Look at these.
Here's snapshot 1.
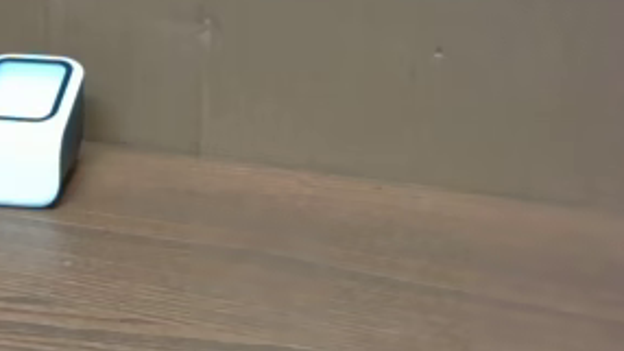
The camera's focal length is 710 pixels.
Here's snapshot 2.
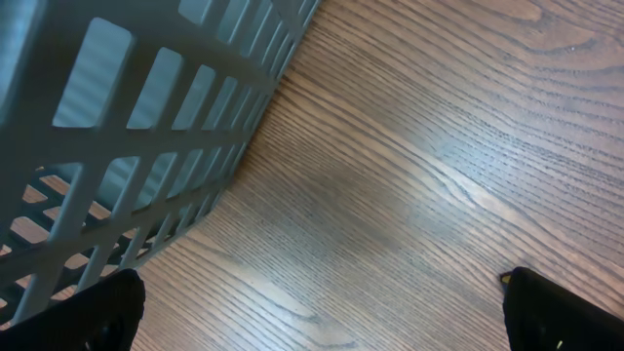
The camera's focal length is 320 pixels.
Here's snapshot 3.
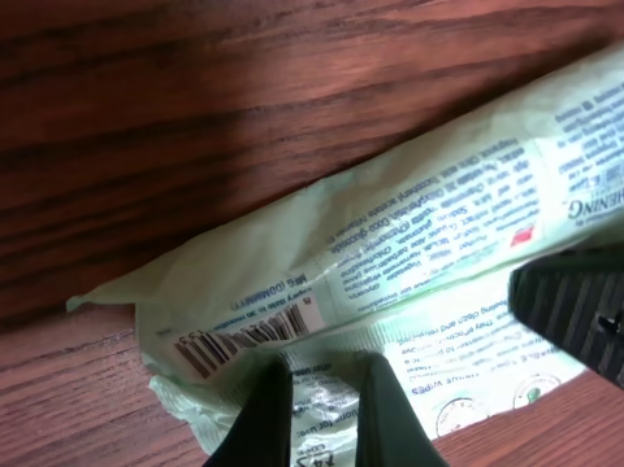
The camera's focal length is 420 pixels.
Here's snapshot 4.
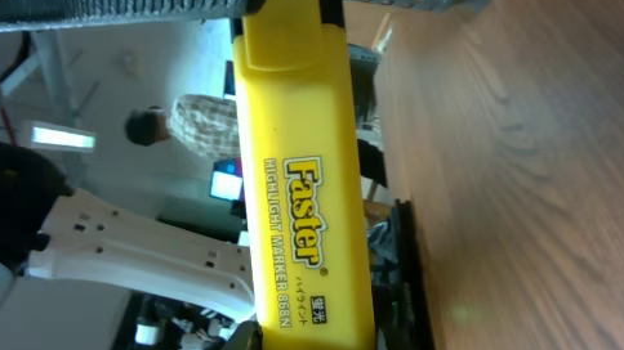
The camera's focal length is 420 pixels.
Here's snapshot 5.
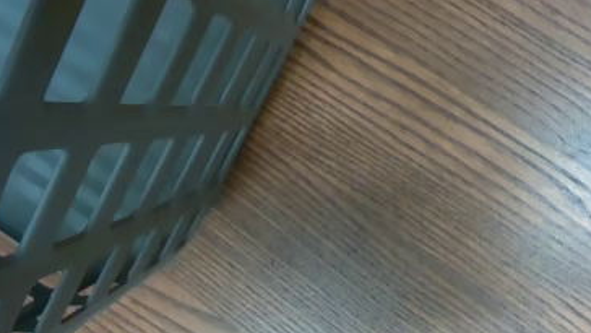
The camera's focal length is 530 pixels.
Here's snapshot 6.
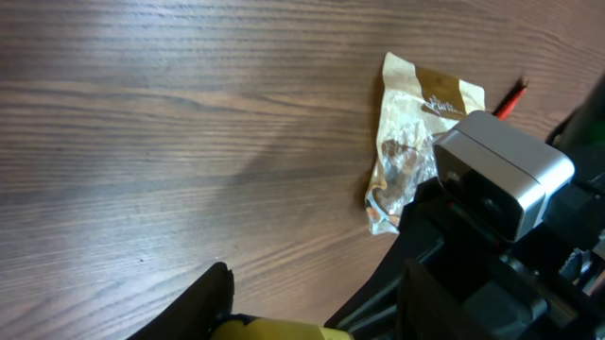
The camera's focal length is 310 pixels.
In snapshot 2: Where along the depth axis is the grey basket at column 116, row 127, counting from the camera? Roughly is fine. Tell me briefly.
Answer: It's about 90mm away.
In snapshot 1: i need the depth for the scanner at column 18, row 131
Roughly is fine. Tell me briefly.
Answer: Depth: 495mm.
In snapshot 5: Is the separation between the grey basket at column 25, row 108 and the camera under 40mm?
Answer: No.
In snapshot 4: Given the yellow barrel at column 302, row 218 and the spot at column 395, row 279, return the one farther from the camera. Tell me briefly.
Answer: The more distant is the spot at column 395, row 279.
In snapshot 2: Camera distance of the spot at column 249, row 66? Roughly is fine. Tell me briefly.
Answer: That's 151mm.
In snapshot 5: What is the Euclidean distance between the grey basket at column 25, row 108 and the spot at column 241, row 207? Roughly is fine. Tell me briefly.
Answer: Looks like 183mm.
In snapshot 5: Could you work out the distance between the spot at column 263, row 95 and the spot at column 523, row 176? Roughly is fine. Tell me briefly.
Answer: Estimated: 123mm.
